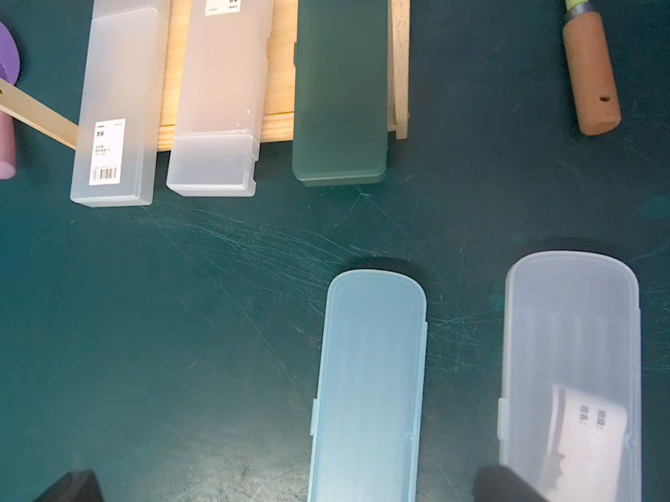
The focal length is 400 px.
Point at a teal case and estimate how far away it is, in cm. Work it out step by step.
Pixel: (366, 434)
Opposite edges: (311, 433), (419, 441)
Size in the image = sqrt((419 - 311)^2 + (441 - 433)^2) = 108 px
Actual size ≈ 7.7 cm
Distance = focal length * actual size / size in the image = 400 * 7.7 / 108 = 28.5 cm
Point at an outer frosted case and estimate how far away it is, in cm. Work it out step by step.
Pixel: (117, 97)
Opposite edges: (84, 81), (163, 89)
Size in the image = sqrt((163 - 84)^2 + (89 - 81)^2) = 79 px
Actual size ≈ 7.6 cm
Distance = focal length * actual size / size in the image = 400 * 7.6 / 79 = 38.5 cm
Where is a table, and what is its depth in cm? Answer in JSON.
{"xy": [14, 334], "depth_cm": 41.7}
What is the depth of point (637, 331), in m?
0.258
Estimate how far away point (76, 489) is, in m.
0.081
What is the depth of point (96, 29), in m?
0.382
